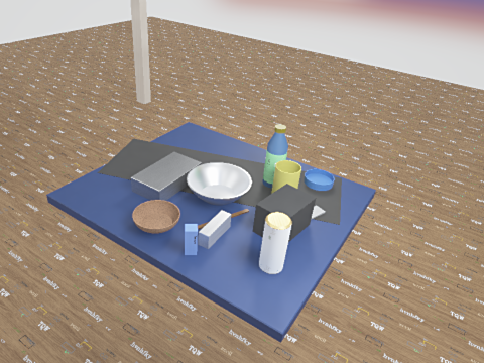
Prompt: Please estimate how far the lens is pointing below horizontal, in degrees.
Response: 33

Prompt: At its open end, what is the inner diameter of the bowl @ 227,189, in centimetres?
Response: 16.8

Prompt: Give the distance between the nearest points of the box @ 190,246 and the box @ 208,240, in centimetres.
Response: 0.9

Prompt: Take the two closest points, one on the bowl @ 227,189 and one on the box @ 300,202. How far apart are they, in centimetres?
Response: 7.7

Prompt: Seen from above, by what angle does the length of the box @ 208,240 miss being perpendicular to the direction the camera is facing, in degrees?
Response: 61

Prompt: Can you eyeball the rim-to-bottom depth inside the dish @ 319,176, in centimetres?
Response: 1.5

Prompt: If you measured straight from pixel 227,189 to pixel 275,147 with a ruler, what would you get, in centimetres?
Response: 17.8

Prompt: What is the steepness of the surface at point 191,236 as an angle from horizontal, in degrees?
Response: 88

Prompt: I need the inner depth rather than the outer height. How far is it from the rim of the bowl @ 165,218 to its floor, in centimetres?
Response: 2.7

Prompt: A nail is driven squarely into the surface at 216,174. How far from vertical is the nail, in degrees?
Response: 49

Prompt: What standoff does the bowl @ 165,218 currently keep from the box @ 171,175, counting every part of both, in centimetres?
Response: 2.0

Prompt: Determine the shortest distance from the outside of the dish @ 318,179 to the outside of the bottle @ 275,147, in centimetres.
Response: 6.8

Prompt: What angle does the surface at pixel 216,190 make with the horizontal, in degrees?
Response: 0

